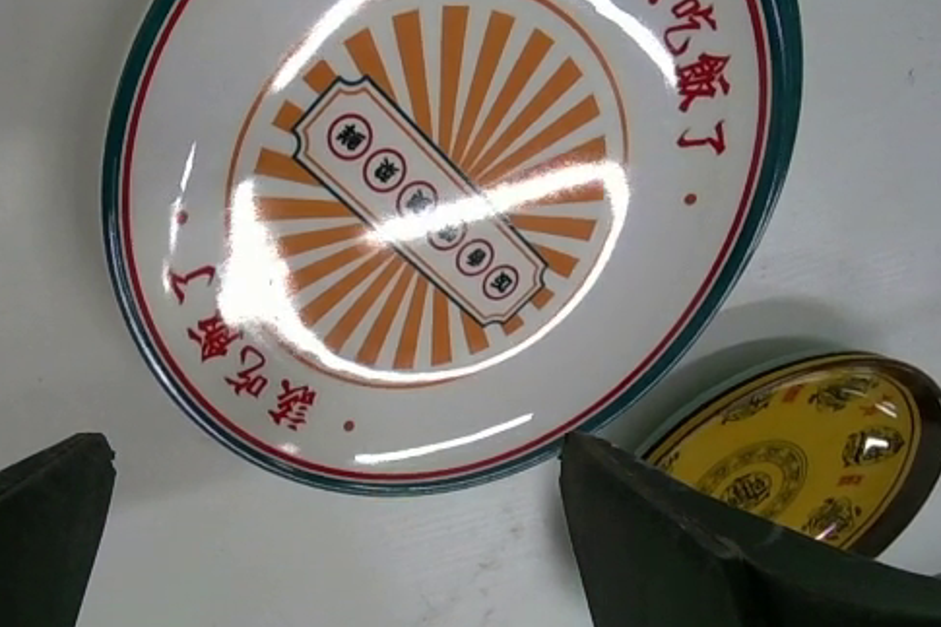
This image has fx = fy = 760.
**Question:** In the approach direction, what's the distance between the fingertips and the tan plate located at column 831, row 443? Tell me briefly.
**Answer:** Approx. 81 millimeters.

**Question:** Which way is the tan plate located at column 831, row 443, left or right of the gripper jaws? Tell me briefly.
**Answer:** Should be right.

